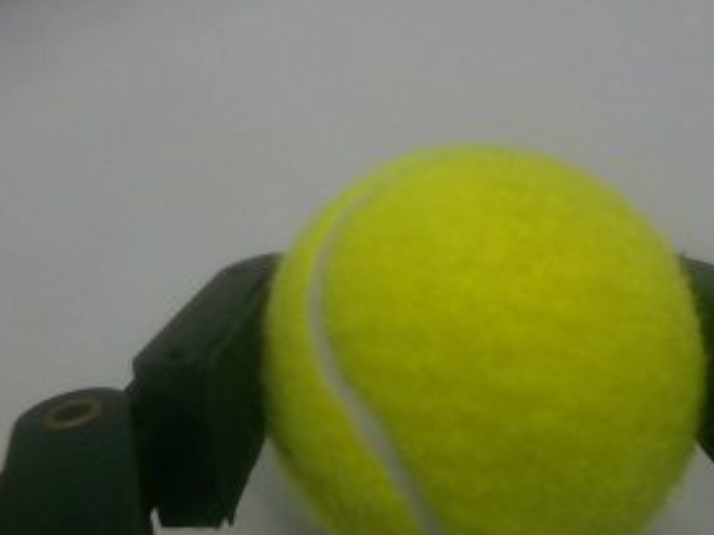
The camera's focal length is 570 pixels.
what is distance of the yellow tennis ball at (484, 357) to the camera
0.069 m.
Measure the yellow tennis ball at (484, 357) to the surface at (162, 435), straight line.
0.039 m.
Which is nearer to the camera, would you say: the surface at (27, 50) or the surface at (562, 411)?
The surface at (562, 411).
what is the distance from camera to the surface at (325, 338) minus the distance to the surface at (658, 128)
-0.106 m.
